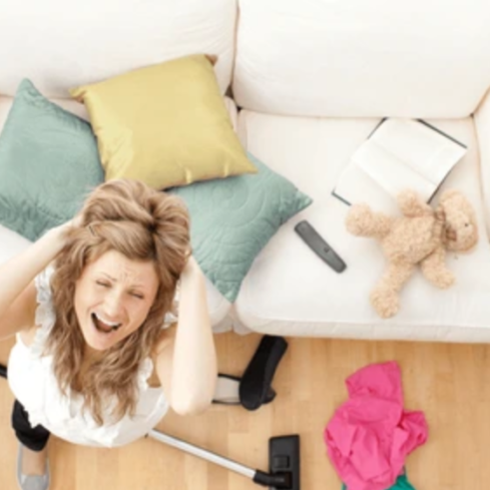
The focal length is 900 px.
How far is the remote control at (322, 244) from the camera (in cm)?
232.6
